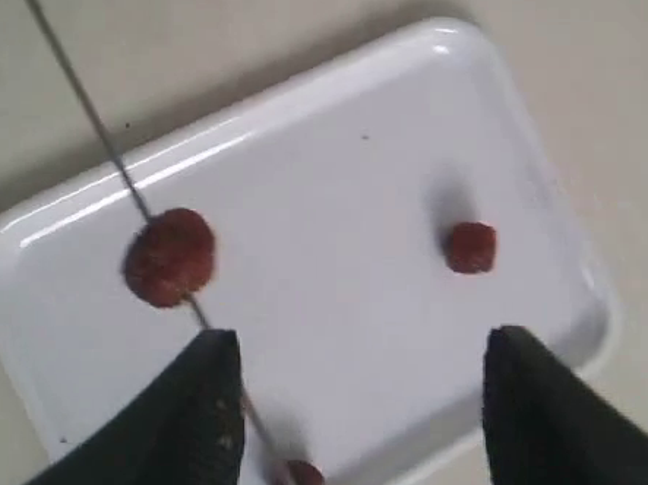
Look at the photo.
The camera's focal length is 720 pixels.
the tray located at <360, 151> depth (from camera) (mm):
344
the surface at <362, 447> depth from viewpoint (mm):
351
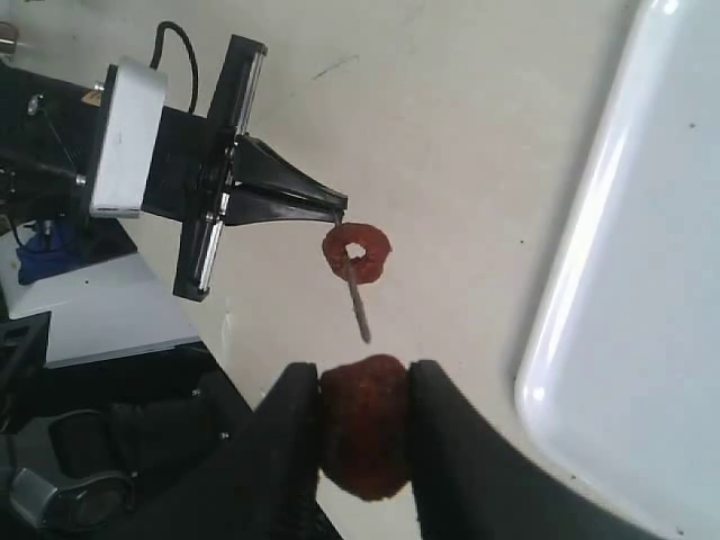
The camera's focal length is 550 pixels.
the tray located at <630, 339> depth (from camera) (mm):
281
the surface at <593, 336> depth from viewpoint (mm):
295
